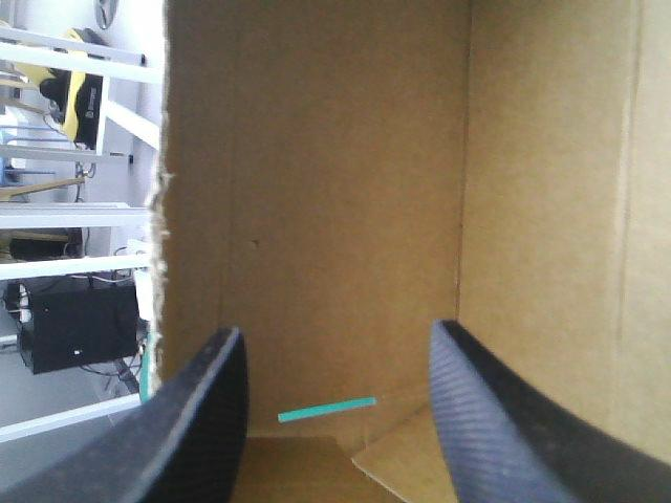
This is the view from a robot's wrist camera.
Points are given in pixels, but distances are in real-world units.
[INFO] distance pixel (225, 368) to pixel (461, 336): 0.05 metres
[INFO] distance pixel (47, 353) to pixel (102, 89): 1.40 metres
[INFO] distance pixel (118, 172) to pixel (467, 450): 3.07 metres
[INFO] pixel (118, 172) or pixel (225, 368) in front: Pixel (225, 368)
